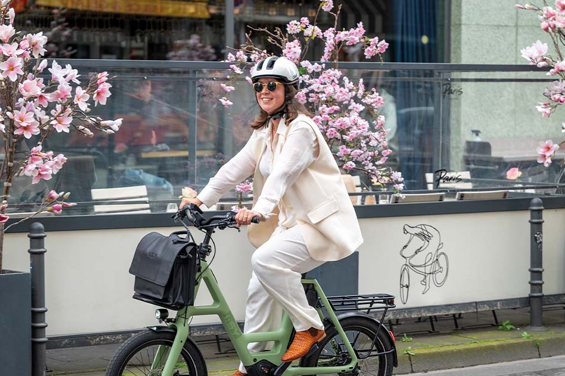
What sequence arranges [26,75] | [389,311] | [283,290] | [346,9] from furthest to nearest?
[346,9], [389,311], [26,75], [283,290]

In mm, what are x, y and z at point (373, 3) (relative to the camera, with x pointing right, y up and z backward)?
(1182, 2390, -21496)

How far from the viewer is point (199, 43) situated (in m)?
19.8

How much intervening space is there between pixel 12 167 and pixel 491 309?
16.2 ft

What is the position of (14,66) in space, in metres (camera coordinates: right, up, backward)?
(-1.55, 0.70, -9.67)

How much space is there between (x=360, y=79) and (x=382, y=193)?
948mm

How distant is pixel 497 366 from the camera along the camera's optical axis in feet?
40.8

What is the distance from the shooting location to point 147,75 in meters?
11.8

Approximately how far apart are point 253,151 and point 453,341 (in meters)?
4.03

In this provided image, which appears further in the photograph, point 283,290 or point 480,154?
point 480,154

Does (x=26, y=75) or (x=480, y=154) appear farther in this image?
(x=480, y=154)

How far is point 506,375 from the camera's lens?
11.9 meters

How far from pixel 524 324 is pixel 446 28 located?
8.72 metres

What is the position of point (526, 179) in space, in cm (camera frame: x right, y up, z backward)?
(209, 7, -1423)

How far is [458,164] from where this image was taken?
1390cm

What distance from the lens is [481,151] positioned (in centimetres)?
1402

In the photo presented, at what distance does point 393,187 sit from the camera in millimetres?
12999

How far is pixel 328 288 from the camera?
12.0 m

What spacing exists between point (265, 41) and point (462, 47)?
3.07m

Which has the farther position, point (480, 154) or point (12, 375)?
point (480, 154)

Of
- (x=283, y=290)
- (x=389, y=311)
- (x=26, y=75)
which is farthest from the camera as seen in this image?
(x=389, y=311)

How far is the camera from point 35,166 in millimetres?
9875

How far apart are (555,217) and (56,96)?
5.59 metres
